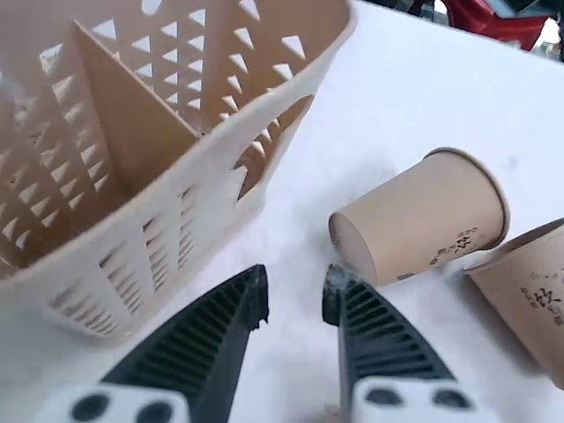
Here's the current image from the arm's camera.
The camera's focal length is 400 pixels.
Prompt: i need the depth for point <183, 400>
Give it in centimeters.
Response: 7.3cm

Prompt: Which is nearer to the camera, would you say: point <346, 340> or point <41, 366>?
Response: point <346, 340>

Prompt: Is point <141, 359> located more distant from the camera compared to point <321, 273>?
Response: no

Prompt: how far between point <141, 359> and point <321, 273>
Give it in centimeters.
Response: 17.9cm

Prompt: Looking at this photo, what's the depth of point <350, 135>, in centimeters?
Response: 30.9cm

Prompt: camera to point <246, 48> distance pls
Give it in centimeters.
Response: 21.4cm

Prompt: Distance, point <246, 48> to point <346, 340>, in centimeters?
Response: 17.3cm

